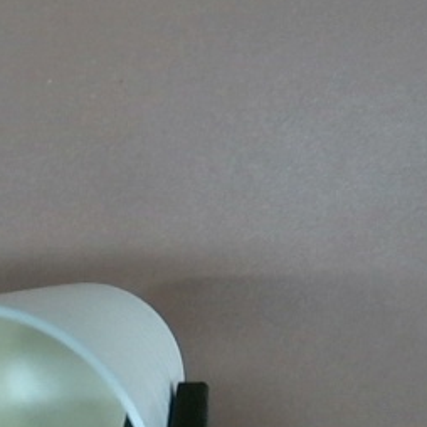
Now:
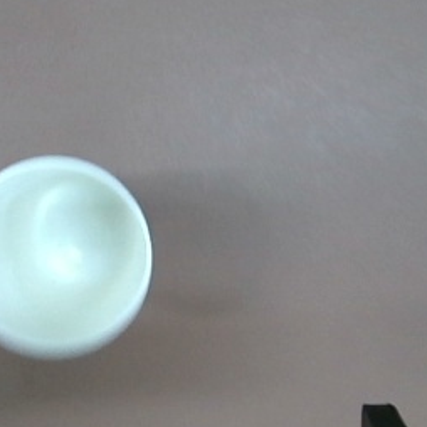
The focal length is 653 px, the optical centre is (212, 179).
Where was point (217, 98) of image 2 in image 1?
[324, 139]
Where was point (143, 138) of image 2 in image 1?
[222, 200]
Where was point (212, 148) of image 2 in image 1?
[320, 210]
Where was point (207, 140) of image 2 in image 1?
[312, 198]
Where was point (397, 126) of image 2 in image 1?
out of view
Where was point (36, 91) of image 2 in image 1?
[71, 141]
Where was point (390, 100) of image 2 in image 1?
out of view
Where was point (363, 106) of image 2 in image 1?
out of view
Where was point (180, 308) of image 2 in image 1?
out of view
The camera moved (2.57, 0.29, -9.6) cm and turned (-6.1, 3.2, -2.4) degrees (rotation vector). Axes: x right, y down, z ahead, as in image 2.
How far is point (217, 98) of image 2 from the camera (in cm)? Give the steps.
Match in image 1: (324, 139)
Lens distortion: small
With the camera's turn undone = (324, 139) rotated by (6.1, -3.2, 2.4) degrees = (291, 73)
Parallax in x = 291 - 217 = 74 px
Pixels from centre = 291 - 212 = 79 px
Depth = (focal length * move right - pixels from centre * move ahead) / parallax = (653 * 2.57 - 79 * (-9.6)) / 74 = (1678.21 - (-758.4)) / 74 = 2436.61 / 74 = 32.9 cm
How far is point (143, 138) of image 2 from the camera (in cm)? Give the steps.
Match in image 1: (222, 200)
Lens distortion: small
With the camera's turn undone = (222, 200) rotated by (6.1, -3.2, 2.4) degrees = (186, 130)
Parallax in x = 186 - 143 = 43 px
Pixels from centre = 186 - 212 = -26 px
Depth = (focal length * move right - pixels from centre * move ahead) / parallax = (653 * 2.57 - (-26) * (-9.6)) / 43 = (1678.21 - 249.6) / 43 = 1428.61 / 43 = 33.2 cm
